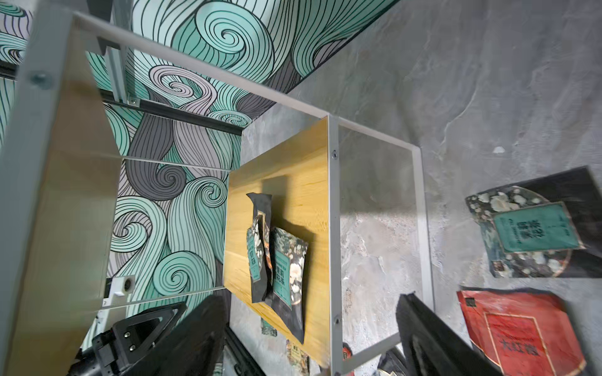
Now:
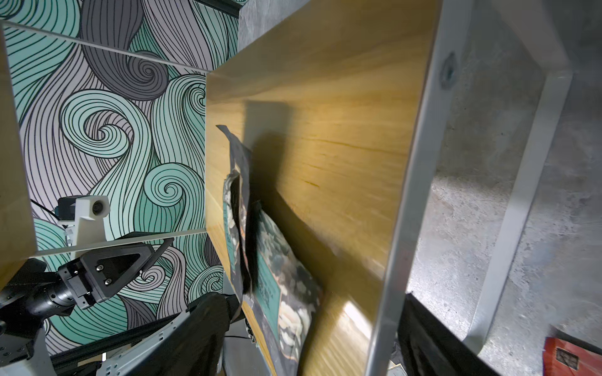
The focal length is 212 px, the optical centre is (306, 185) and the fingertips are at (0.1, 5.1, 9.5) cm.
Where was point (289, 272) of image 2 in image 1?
[293, 245]
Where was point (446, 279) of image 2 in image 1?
[403, 280]
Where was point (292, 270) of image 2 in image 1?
[294, 243]
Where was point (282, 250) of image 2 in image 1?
[289, 238]
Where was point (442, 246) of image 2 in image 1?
[395, 257]
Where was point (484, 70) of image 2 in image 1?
[387, 151]
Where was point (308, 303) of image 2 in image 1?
[302, 252]
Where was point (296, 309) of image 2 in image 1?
[297, 262]
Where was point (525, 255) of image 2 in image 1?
[434, 245]
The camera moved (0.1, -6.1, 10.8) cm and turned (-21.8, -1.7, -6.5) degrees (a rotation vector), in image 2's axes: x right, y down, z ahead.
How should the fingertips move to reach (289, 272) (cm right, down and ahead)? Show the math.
Same point in image 1: (293, 245)
Lens distortion: small
With the camera's turn undone = (293, 245) rotated by (21.8, 1.7, 6.5) degrees = (298, 161)
Shift in y = 161 − 272 = -111 px
Pixels from centre = 161 − 185 = -24 px
Depth = (focal length × move down − pixels from centre × move ahead) ÷ shift = (212 × (-6.1) − (-24) × 10.8) ÷ (-111) = (-1293.2 − (-259.2)) ÷ (-111) = -1034 ÷ (-111) = 9.3 cm
Right of the camera ≈ -0.7 cm
Down from the camera ≈ 3.5 cm
Offset = (right, down, depth) − fingertips = (-0.7, 3.5, 9.3) − (0.1, 5.1, 9.5) = (-0.8, -1.6, -0.2) cm
Is that point where the fingertips would close? maybe
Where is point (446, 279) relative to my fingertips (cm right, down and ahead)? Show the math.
Same point in image 1: (403, 280)
Lens distortion: small
With the camera's turn undone = (403, 280) rotated by (21.8, 1.7, 6.5) degrees = (395, 204)
Shift in y = 204 − 279 = -75 px
Pixels from centre = 204 − 185 = 19 px
Depth = (focal length × move down − pixels from centre × move ahead) ÷ shift = (212 × (-6.1) − 19 × 10.8) ÷ (-75) = (-1293.2 − 205.2) ÷ (-75) = -1498.4 ÷ (-75) = 20.0 cm
Right of the camera ≈ 13.2 cm
Down from the camera ≈ 8.3 cm
Offset = (right, down, depth) − fingertips = (13.2, 8.3, 20.0) − (0.1, 5.1, 9.5) = (13.1, 3.2, 10.5) cm
Is that point where the fingertips would close? no
